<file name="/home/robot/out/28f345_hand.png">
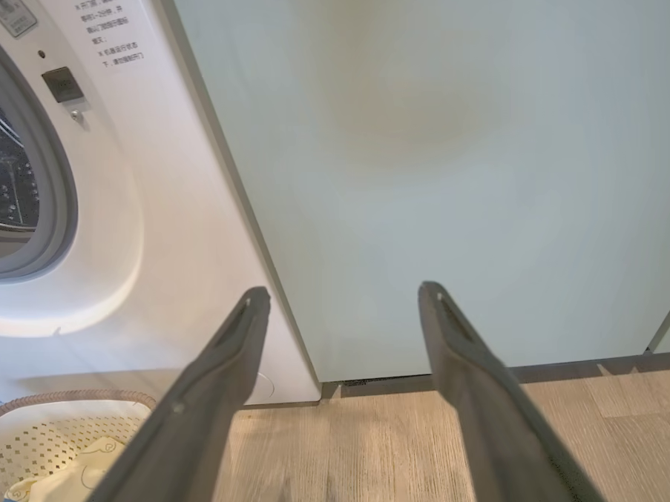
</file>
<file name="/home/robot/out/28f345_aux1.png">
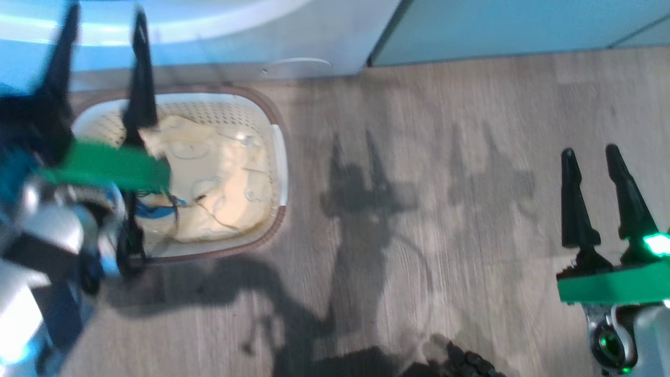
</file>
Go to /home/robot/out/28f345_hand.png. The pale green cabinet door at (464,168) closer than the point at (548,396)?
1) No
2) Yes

2

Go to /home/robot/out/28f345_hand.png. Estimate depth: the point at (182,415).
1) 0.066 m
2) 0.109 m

1

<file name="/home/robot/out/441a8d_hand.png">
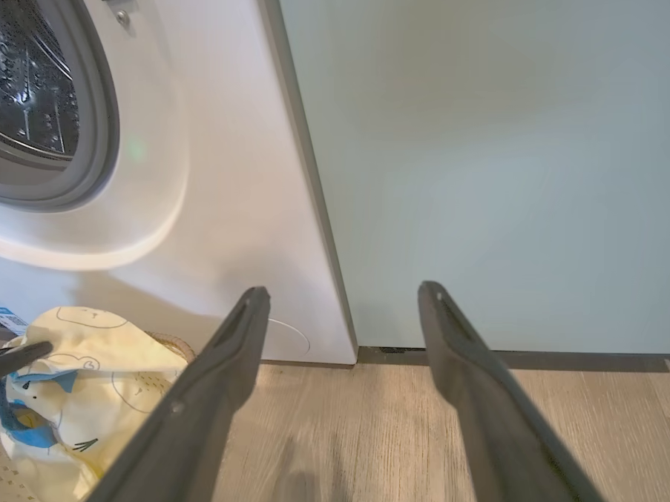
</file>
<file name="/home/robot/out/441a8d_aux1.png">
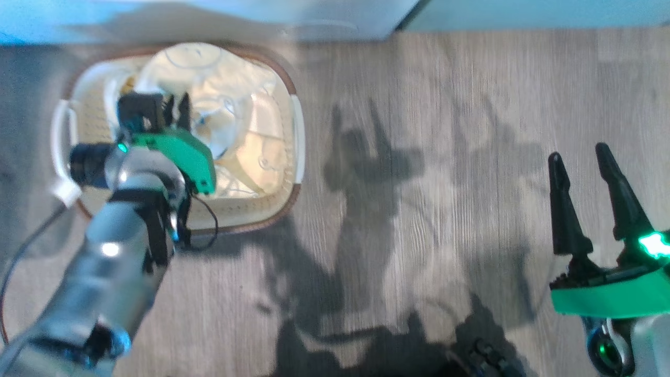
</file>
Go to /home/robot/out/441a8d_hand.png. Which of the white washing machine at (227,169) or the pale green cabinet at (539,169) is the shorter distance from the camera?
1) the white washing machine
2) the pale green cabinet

2

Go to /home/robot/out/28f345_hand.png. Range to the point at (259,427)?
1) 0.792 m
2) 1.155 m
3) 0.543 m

3

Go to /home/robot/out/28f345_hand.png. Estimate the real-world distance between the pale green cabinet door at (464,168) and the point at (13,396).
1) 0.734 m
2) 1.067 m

1

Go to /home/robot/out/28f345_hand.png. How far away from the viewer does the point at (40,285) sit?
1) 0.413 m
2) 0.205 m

1

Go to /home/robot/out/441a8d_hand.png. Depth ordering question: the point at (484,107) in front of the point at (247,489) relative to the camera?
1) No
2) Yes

2

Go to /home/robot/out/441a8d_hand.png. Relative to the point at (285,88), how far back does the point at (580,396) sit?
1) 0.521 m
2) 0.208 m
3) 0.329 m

2

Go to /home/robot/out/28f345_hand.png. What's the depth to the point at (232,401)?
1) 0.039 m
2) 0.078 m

2

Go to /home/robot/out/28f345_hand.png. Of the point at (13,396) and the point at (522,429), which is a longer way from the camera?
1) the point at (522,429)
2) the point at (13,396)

2

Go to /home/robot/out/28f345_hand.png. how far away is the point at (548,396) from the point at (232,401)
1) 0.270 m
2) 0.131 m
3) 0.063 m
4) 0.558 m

4

